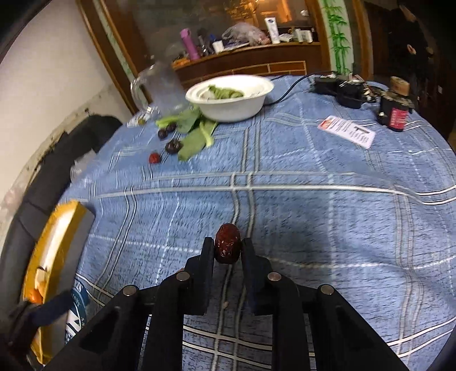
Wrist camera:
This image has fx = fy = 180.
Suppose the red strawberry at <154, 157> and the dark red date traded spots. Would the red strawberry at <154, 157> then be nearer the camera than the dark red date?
Yes
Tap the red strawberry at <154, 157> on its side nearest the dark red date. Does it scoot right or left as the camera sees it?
Left
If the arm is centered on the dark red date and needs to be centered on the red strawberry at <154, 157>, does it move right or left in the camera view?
Left
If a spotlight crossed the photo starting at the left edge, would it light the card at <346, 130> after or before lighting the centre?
After
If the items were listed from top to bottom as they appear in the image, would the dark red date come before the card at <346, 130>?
No
